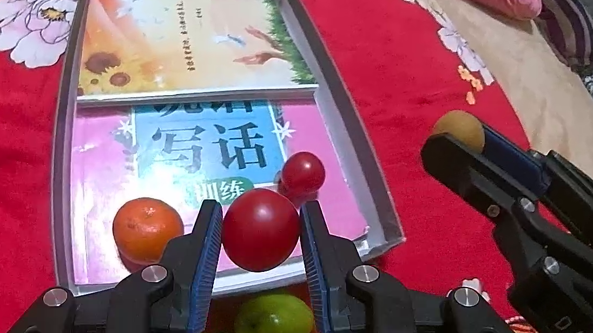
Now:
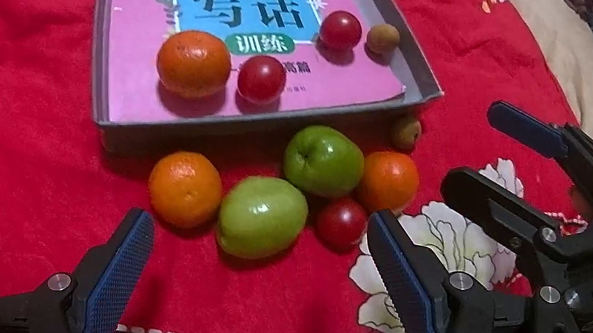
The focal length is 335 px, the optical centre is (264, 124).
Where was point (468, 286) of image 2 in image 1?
on the gripper
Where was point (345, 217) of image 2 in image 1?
out of view
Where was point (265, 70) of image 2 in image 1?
hidden
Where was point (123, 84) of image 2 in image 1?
[84, 240]
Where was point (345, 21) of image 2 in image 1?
[307, 165]
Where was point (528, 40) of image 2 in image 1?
[513, 128]
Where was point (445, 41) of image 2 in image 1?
hidden
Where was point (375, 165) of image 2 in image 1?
hidden
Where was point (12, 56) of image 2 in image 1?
out of view
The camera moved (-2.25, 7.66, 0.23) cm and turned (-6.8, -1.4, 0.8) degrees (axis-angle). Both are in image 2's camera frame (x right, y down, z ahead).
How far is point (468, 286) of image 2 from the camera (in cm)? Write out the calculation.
Same point in image 1: it moves with the camera, so can't triangulate
Estimated depth: about 6.8 cm
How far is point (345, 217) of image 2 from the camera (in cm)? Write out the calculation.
Same point in image 1: out of view, so can't triangulate
Estimated depth: about 18.0 cm
